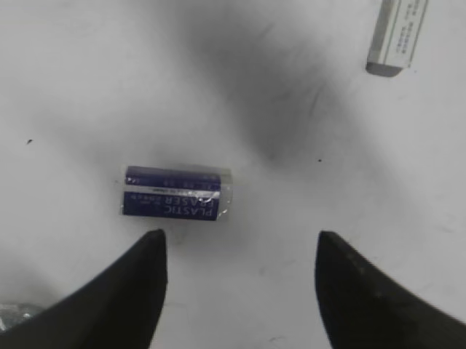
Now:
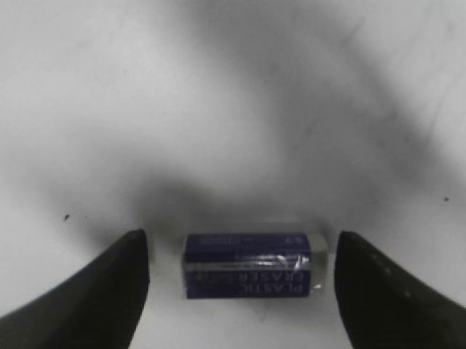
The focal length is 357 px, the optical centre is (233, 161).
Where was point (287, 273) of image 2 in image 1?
[202, 200]
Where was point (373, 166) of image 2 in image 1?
[271, 129]
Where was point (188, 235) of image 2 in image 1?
[128, 166]
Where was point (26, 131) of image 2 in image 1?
[7, 63]
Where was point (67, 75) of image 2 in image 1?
[48, 24]
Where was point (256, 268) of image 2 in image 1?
[179, 194]
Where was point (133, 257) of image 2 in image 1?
on the gripper
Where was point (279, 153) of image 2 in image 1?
[205, 110]
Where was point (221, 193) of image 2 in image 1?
[159, 135]
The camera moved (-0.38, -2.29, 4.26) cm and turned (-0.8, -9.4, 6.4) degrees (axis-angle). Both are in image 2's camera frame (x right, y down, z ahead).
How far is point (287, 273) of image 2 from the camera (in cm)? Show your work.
Match in image 1: (202, 200)
Lens distortion: small
Corrected for the turn = (202, 200) rotated by (0.8, 9.4, -6.4) degrees = (265, 195)
Disparity in y = 195 - 273 = -78 px
Pixels from centre = 195 - 161 = 34 px
Depth = (focal length × move down - pixels from centre × move ahead) / disparity = (357 × (-2.29) - 34 × 4.26) / (-78) = (-817.53 - 144.84) / (-78) = -962.37 / (-78) = 12.3 cm
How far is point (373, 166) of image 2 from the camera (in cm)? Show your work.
Match in image 1: (271, 129)
Lens distortion: small
Corrected for the turn = (271, 129) rotated by (0.8, 9.4, -6.4) degrees = (328, 115)
Disparity in y = 115 - 166 = -51 px
Pixels from centre = 115 - 161 = -46 px
Depth = (focal length × move down - pixels from centre × move ahead) / disparity = (357 × (-2.29) - (-46) × 4.26) / (-51) = (-817.53 - (-195.96)) / (-51) = -621.57 / (-51) = 12.2 cm
